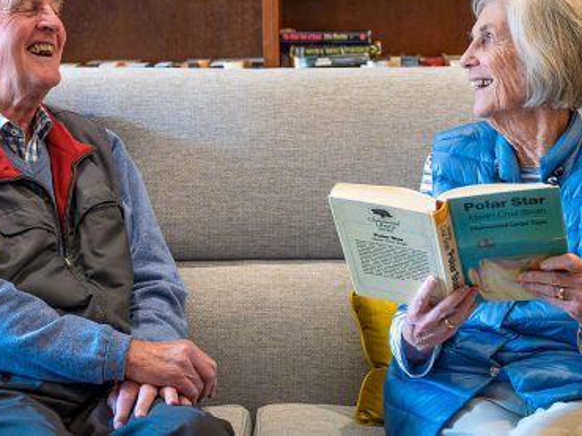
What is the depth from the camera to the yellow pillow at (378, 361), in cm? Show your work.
Opposite edges: (373, 298), (373, 425)
Actual span across the line of sight ≈ 22.4 cm
Apparent span = 425 − 298 = 127 px
Focal length ≈ 1220 px
Distance = focal length × actual span / apparent span = 1220 × 22.4 / 127 = 215.2 cm
